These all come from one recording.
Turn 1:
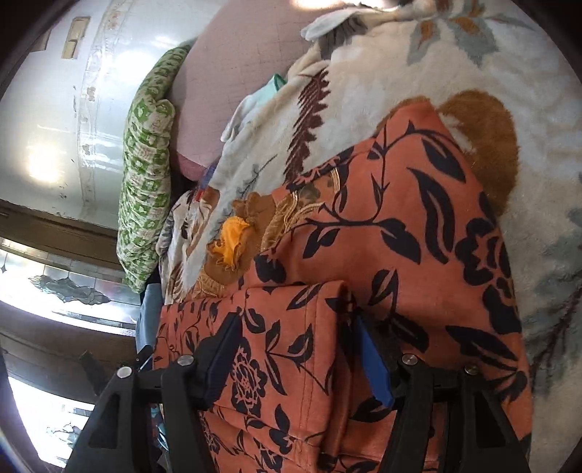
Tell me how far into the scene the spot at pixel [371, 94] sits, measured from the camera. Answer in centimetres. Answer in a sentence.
The spot at pixel [371, 94] sits about 14.6 cm away.
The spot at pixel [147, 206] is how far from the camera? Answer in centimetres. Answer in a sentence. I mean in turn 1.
Its depth is about 44.9 cm.
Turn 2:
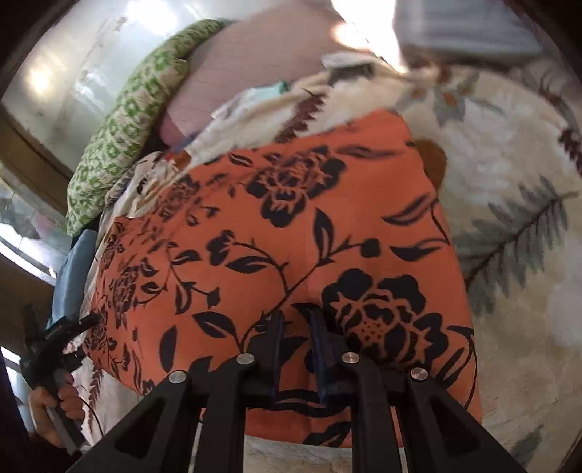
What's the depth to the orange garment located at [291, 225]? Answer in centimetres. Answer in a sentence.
Its depth is about 14.5 cm.
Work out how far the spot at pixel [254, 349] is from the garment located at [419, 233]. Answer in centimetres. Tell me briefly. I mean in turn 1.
11.8 cm or so.
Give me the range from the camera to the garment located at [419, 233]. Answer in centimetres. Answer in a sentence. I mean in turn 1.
Its depth is about 9.0 cm.
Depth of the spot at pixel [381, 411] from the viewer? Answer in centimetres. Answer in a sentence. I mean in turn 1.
I'd say 8.8 cm.
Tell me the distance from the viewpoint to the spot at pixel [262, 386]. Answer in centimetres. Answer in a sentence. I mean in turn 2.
It's about 6.6 cm away.
